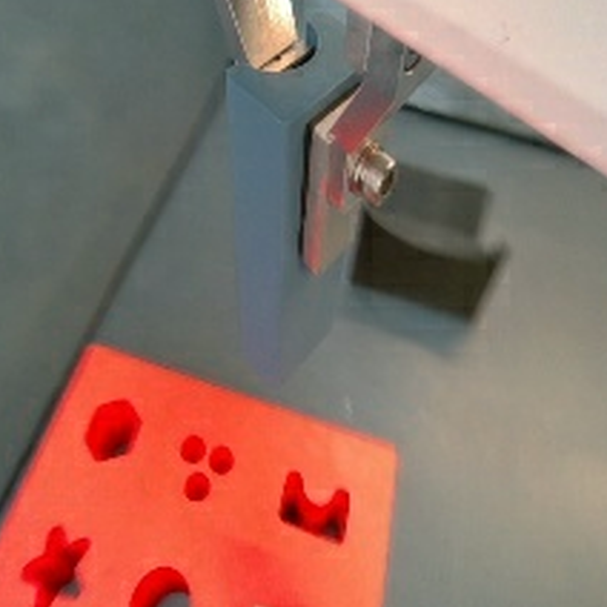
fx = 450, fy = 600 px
How far is the spot at pixel (x=101, y=138) beyond the spot at pixel (x=462, y=594) as seen from the camera? A rough figure will do. Answer: Approximately 11 cm
How far is the spot at pixel (x=167, y=516) from me, looking through this camera? A rough figure will do. Answer: Approximately 27 cm
How much farther from the camera is the spot at pixel (x=307, y=525) than the spot at pixel (x=333, y=107)? A rough figure will do. Answer: Approximately 18 cm
